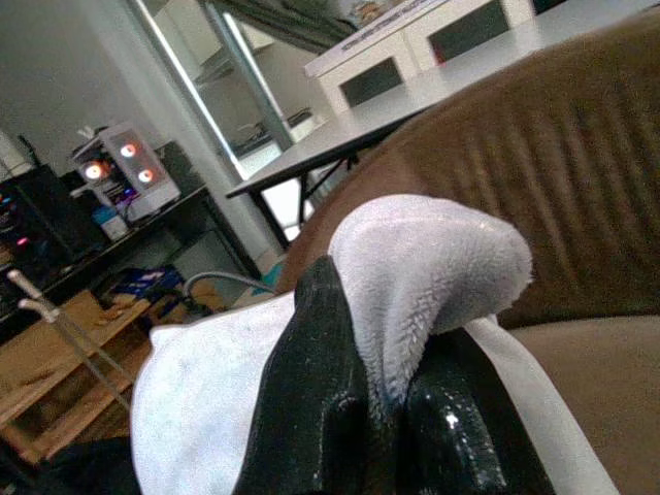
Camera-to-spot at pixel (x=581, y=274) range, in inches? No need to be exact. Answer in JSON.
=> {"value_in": 22}
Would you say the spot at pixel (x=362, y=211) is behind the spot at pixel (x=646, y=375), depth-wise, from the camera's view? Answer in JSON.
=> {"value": false}
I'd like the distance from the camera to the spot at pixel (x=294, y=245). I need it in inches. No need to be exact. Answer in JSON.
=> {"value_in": 26}
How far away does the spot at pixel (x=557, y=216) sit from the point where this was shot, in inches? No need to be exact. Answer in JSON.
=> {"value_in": 22}
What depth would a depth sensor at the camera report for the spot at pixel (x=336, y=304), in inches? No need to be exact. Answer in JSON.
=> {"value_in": 3}
